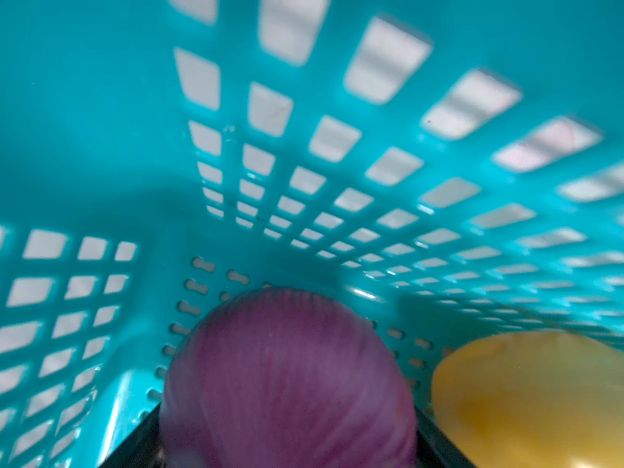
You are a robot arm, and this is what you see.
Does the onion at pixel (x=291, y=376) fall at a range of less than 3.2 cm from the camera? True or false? false
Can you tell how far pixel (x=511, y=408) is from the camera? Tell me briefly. Depth: 7.8 cm.
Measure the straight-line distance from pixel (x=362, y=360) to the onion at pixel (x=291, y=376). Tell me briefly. Straight line: 2.0 cm.
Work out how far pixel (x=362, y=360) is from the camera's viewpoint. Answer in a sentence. Pixel (x=362, y=360) sits about 6.9 cm away.
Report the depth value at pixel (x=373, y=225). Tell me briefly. 6.6 cm.
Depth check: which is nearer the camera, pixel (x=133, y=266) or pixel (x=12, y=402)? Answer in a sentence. Pixel (x=12, y=402) sits closer.
